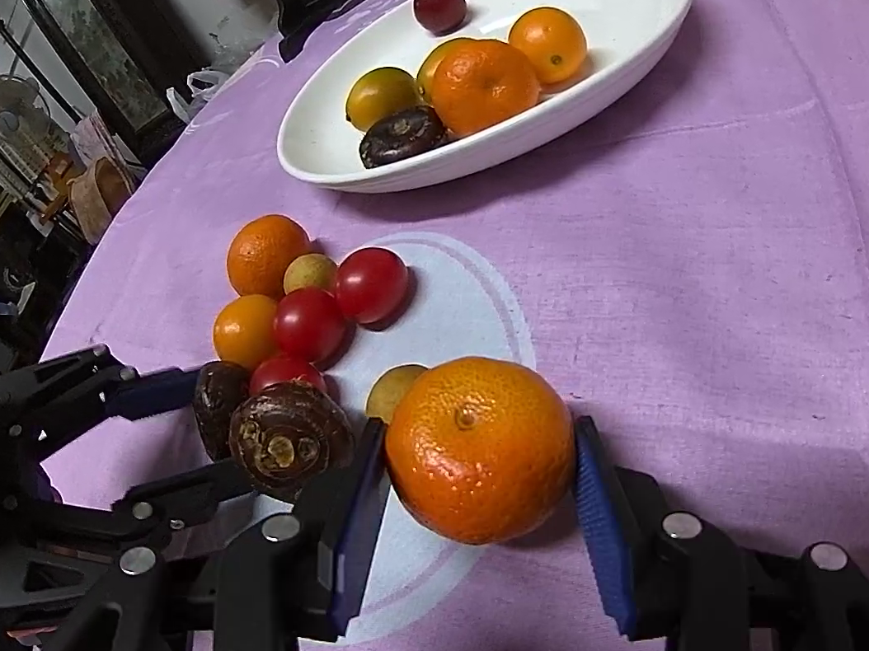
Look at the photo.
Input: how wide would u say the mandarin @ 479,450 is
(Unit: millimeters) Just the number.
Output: 42
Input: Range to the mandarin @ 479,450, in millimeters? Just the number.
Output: 102
